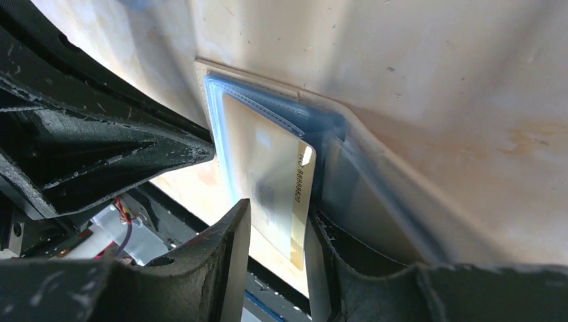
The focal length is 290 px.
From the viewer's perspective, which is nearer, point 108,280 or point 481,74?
point 108,280

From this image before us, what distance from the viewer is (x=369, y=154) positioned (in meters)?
0.109

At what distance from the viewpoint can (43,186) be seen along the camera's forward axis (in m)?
0.116

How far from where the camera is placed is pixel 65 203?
0.133 meters

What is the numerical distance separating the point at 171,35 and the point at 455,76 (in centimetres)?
11.9

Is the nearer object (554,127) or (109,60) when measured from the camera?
(554,127)

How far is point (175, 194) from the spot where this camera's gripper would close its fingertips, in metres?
0.161

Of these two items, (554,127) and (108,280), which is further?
(554,127)

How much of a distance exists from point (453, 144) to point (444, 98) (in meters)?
0.015

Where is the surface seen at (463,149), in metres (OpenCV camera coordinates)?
(0.054, -0.004, 0.087)

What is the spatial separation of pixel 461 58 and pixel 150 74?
0.512 feet

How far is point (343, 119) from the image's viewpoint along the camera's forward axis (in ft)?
0.349

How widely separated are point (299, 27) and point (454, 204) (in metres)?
0.081

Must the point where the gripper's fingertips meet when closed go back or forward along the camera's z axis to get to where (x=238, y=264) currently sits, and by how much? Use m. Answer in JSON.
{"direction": "back", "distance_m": 0.052}

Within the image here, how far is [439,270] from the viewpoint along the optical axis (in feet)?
0.108

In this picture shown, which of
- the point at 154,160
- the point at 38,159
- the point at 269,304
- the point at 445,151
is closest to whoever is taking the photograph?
the point at 445,151

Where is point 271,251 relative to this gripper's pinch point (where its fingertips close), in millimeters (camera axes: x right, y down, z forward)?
(-6, 48, 75)

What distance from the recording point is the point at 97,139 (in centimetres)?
12.4

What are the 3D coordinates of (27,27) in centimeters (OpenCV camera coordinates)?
(-8.7, -4.6, 9.7)

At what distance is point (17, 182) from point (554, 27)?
169mm

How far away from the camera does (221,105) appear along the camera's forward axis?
0.134 metres

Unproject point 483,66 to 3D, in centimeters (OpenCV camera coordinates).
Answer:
(5.0, -2.4, 7.1)

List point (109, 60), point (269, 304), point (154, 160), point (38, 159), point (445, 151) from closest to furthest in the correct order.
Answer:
point (445, 151) < point (38, 159) < point (154, 160) < point (109, 60) < point (269, 304)

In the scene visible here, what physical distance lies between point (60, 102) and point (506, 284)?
12.4cm

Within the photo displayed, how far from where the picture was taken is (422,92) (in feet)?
0.276

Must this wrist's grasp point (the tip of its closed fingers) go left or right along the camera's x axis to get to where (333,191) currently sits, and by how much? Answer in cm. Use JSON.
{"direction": "right", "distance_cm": 2.7}

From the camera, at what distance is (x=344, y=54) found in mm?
91
